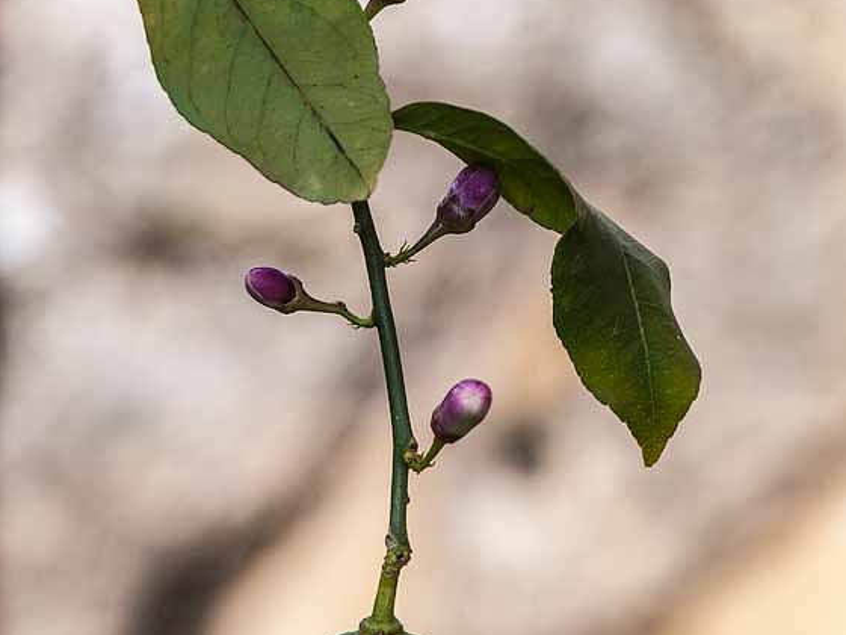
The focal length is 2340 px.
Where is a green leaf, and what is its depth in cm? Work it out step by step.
Pixel: (586, 278)
Edges: (456, 106), (683, 415)
Size in pixels = √((683 − 456)² + (415 − 106)²) = 383 px
Real size ≈ 6.7 cm
Distance from the camera = focal length × real size / size in pixels = 2340 × 6.7 / 383 = 40.9 cm
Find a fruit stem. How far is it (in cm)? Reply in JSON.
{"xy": [398, 427], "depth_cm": 39.0}
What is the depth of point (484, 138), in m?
0.403
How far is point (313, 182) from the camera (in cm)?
37.6
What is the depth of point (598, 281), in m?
0.406
